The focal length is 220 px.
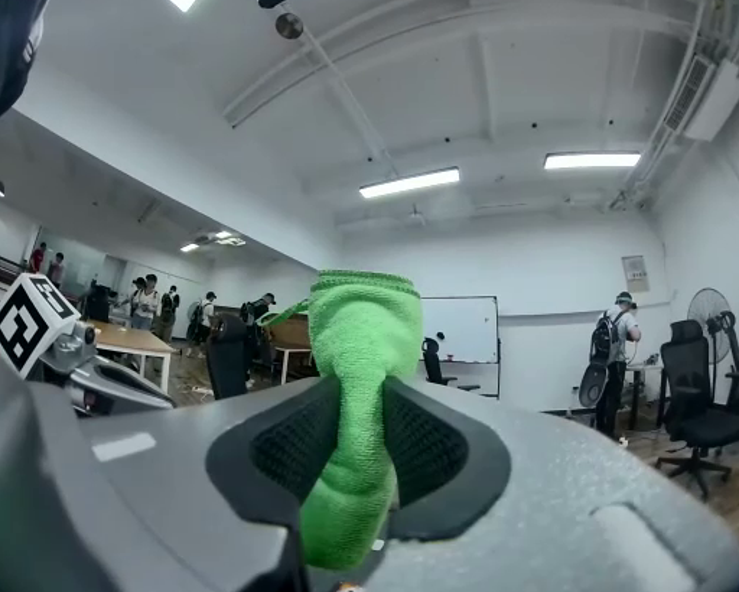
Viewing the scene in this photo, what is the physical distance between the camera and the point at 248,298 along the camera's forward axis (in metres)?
5.22

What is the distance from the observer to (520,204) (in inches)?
103.31

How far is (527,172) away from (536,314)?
1905mm

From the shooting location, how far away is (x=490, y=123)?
173.8 centimetres

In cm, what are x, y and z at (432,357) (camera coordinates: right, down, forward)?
(66.2, 65.6, 225.9)

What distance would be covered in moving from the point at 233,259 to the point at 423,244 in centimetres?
546.9

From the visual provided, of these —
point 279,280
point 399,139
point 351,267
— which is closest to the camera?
point 399,139

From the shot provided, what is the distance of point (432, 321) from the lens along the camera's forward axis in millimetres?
3022

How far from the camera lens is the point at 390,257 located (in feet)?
12.31

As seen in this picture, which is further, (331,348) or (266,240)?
(266,240)

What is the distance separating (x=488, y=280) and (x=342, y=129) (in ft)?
9.31

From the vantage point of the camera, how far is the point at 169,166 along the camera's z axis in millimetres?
1398

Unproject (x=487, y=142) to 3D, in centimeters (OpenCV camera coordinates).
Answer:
(139.9, -175.0, 199.9)

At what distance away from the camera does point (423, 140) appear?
2.19 meters

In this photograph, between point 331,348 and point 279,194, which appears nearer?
point 331,348

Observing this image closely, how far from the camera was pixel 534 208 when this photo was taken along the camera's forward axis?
2708mm

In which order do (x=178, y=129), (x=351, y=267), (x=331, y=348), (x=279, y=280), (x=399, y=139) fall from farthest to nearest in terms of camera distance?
(x=279, y=280) → (x=351, y=267) → (x=399, y=139) → (x=178, y=129) → (x=331, y=348)

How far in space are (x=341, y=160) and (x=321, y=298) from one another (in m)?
3.13

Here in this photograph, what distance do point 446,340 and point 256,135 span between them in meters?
3.72

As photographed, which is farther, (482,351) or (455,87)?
(482,351)

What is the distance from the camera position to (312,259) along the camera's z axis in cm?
343.2

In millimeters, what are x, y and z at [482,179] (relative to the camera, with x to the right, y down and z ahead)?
(1556, -1537, 2518)

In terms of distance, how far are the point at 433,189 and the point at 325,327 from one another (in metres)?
3.31
